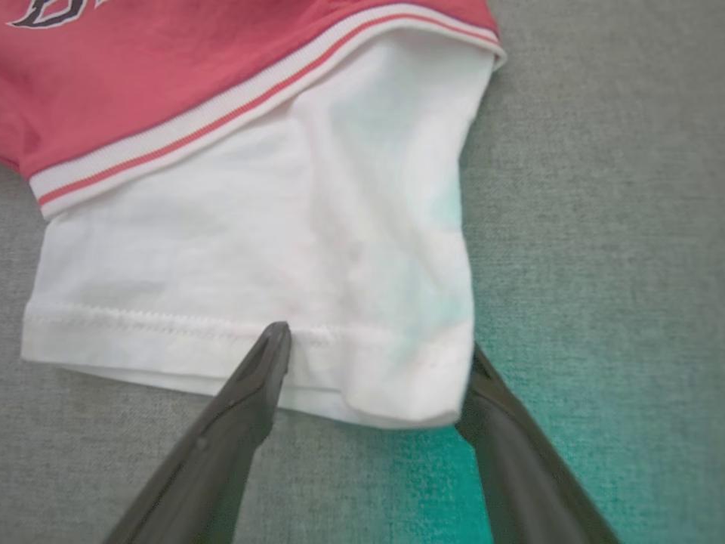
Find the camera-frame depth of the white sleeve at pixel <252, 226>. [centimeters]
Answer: 11.5 cm
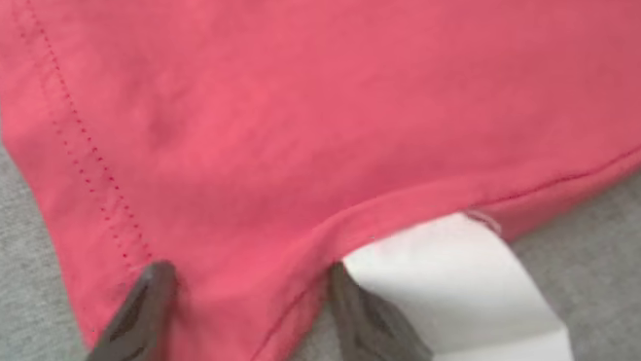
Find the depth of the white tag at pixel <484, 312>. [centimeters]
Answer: 9.6 cm
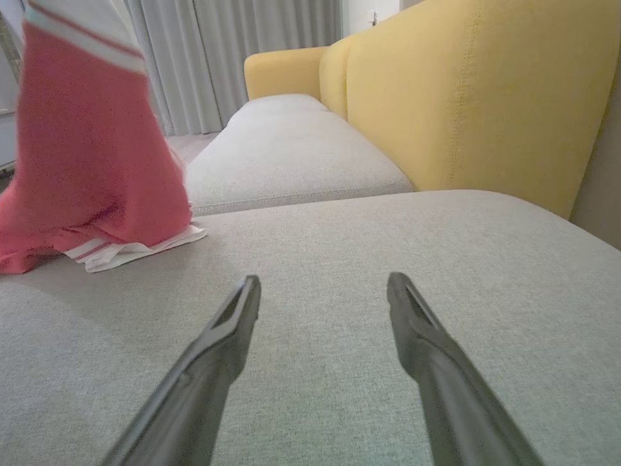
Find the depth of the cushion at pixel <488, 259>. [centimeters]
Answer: 29.9 cm
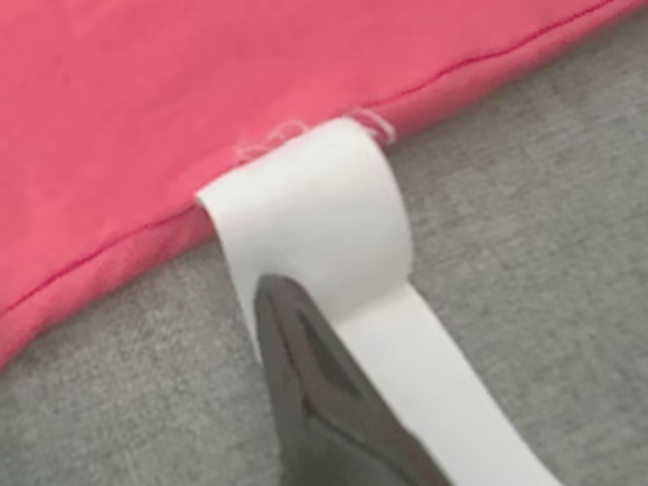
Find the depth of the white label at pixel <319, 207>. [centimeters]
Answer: 11.0 cm
